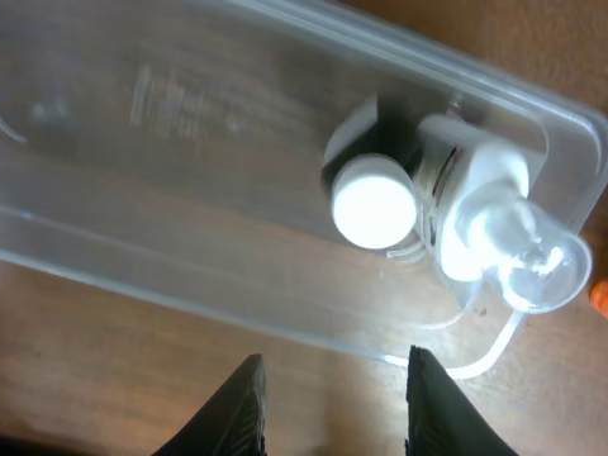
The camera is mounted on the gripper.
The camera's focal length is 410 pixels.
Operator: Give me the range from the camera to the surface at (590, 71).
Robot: 0.236 m
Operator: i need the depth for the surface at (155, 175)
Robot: 0.265 m
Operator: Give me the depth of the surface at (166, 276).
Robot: 0.292 m
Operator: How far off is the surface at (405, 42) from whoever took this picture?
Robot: 0.233 m
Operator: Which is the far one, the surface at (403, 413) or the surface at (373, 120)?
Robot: the surface at (403, 413)
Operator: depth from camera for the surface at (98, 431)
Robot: 0.347 m
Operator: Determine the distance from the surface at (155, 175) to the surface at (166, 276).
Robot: 0.073 m
